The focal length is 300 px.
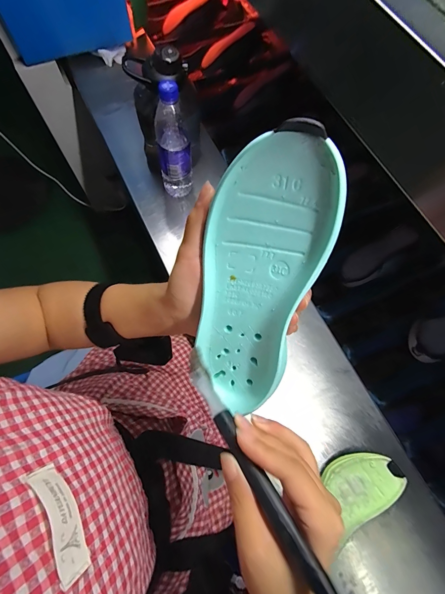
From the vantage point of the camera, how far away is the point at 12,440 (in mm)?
196

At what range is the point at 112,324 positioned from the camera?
28.8 centimetres

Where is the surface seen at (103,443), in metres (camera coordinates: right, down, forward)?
(-0.111, 0.136, 0.277)

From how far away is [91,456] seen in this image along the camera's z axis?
0.248 m

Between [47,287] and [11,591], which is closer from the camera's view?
[11,591]

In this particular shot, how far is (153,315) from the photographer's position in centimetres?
26.0

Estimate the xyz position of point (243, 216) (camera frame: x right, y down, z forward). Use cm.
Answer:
(1.5, -5.6, 20.7)

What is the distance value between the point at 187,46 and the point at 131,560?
123.7 centimetres

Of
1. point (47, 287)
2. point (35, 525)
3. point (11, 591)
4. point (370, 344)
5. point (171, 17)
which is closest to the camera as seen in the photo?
point (11, 591)

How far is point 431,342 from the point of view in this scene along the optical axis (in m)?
0.540

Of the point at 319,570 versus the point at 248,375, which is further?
the point at 248,375

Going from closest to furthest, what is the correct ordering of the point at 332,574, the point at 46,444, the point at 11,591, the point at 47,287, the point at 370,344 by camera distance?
the point at 11,591, the point at 46,444, the point at 47,287, the point at 332,574, the point at 370,344

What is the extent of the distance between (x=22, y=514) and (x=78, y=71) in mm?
991

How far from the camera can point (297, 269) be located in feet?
0.690

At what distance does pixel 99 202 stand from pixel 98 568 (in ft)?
4.113

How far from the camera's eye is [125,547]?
22.9cm

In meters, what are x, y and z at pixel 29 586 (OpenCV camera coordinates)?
(-0.100, 0.149, 0.154)

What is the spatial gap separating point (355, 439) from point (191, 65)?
3.574 ft

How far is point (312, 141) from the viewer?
0.545ft

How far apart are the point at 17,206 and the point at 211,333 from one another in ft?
7.092

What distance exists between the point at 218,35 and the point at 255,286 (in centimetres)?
108.9

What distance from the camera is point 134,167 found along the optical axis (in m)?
0.709

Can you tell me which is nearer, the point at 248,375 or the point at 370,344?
the point at 248,375
